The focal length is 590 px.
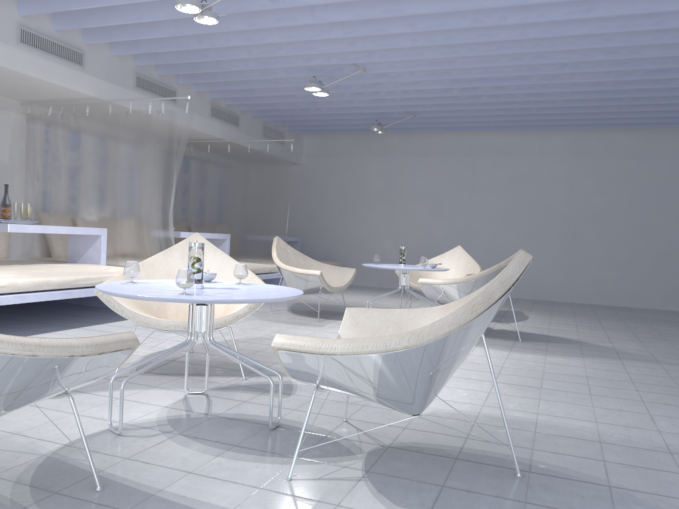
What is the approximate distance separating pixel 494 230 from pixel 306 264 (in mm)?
4075

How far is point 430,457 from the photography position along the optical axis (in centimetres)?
210

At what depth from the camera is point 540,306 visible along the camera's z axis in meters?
7.79

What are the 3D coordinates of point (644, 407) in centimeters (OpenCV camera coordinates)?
(152, 76, 294)

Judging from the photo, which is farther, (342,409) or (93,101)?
(93,101)

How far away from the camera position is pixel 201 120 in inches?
287

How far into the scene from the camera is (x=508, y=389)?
3.17 meters

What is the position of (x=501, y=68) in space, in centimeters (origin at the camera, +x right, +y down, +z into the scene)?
(160, -184, 582)

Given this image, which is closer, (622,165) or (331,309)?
(331,309)

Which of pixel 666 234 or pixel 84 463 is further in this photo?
pixel 666 234

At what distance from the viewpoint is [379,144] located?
31.6 feet

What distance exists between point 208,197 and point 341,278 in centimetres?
279

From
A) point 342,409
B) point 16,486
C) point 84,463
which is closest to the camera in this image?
point 16,486

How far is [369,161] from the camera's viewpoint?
971cm

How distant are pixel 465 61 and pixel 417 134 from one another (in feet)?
12.6

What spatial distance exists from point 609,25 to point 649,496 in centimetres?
382

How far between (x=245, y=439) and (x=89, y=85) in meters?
4.52

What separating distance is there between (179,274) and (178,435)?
0.61m

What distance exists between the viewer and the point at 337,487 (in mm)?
1809

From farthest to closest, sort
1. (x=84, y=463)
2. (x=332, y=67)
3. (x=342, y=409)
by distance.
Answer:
(x=332, y=67) > (x=342, y=409) > (x=84, y=463)

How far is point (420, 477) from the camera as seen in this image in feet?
6.29

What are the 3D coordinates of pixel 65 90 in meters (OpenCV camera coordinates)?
(-2.53, -1.51, 5.42)

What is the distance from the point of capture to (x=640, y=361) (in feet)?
13.7
